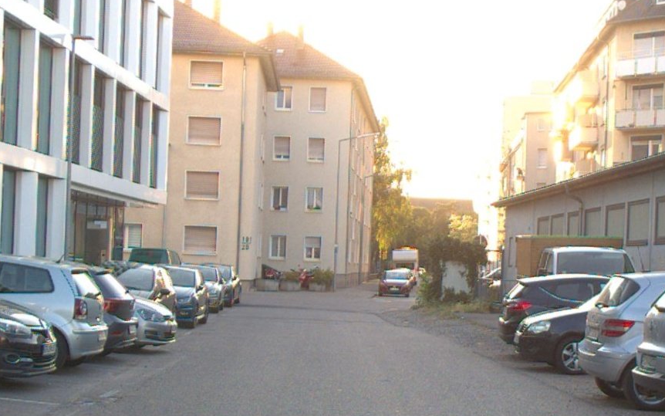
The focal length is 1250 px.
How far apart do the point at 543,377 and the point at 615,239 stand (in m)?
9.47

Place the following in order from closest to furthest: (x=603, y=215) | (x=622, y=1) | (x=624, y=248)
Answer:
(x=624, y=248), (x=603, y=215), (x=622, y=1)

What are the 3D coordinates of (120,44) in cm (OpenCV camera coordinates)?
(-713, -525, 4249)

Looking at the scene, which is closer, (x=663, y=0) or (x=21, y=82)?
(x=21, y=82)

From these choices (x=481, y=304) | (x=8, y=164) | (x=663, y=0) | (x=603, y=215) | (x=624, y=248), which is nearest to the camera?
(x=624, y=248)

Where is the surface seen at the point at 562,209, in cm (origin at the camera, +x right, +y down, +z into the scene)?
(709, 4, 3819)

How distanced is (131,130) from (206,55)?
2431 centimetres

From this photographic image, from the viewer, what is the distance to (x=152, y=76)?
4539 cm

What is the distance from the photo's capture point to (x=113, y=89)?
3983 cm

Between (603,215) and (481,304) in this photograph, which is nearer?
(603,215)

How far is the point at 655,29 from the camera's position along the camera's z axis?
7081cm

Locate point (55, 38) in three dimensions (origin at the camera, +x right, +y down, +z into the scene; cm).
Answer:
(-733, -429, 3348)

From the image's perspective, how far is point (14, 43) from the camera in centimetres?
3189

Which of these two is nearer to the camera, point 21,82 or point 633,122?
point 21,82

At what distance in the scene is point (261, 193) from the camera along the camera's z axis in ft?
242

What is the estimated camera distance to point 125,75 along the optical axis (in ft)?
135

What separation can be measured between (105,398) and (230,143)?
51.9 metres

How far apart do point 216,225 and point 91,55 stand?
2943cm

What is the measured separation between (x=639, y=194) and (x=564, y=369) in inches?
438

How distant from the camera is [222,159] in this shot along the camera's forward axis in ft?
216

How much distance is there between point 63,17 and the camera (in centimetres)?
3471

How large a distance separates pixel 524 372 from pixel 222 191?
48184mm

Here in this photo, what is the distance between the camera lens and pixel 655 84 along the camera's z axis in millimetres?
70743
